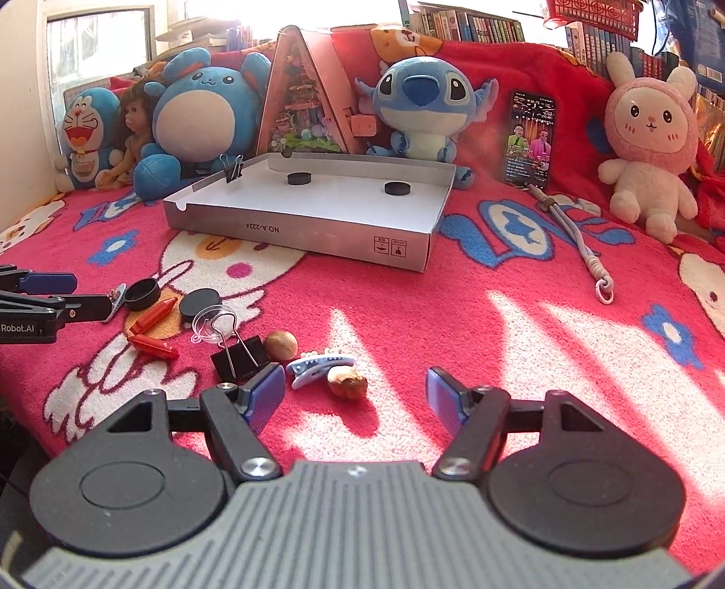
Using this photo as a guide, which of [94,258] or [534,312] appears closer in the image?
[534,312]

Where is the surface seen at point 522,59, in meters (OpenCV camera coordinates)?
(0.267, -0.372, 0.409)

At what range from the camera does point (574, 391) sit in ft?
0.54

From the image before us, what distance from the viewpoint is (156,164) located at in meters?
0.42

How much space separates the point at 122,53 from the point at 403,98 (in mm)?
882

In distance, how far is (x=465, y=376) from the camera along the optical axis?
18.5 cm

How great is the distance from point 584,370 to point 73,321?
347mm

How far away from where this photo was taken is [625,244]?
31.1 centimetres

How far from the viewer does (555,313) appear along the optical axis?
223mm

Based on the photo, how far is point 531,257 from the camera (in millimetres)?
290

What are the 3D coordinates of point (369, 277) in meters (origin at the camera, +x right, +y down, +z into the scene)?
(0.009, -0.009, 0.268)

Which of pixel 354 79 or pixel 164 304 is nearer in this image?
pixel 164 304

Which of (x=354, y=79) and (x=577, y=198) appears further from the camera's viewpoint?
(x=354, y=79)

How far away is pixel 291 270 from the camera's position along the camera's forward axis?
0.28 m

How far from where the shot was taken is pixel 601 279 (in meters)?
0.25

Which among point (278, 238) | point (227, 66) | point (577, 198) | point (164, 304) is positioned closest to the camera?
point (164, 304)

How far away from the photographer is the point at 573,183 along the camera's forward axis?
43.4cm

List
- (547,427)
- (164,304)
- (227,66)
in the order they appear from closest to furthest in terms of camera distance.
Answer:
(547,427), (164,304), (227,66)

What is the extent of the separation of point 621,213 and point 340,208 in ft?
1.26

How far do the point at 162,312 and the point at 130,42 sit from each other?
3.258 ft

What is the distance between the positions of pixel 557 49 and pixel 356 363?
1.812 feet

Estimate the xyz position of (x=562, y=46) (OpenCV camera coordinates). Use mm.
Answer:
(341, -403, 376)

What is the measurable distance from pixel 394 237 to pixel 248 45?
1.827ft
